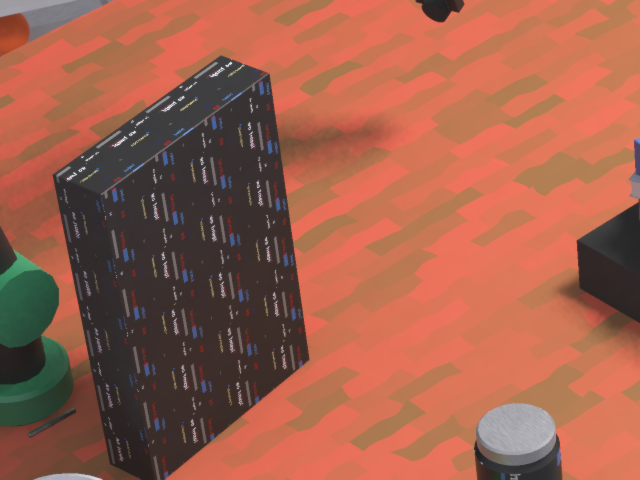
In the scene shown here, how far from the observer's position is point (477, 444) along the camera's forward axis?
2292 millimetres

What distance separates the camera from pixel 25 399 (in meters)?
2.509

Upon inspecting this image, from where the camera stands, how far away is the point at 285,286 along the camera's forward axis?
98.22 inches

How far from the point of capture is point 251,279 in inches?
96.54

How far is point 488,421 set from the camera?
229.7 cm

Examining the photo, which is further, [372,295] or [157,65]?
[157,65]

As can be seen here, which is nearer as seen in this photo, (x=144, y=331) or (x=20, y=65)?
(x=144, y=331)

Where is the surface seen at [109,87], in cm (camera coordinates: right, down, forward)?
(-22.2, -16.1, 297.1)

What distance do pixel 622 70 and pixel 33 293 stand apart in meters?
0.737

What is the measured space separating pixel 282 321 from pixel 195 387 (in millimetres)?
116

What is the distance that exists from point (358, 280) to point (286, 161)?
22.0 cm

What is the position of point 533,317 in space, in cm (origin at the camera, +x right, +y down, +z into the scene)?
(19.5, 7.1, 257.7)

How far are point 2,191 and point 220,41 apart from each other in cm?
32.7

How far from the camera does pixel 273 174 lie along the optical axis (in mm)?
2428

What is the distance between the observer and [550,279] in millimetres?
2620

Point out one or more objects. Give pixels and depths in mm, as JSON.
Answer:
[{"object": "jar", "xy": [517, 445], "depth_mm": 2269}]

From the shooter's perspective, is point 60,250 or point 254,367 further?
point 60,250

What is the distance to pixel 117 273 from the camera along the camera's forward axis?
2.306 m
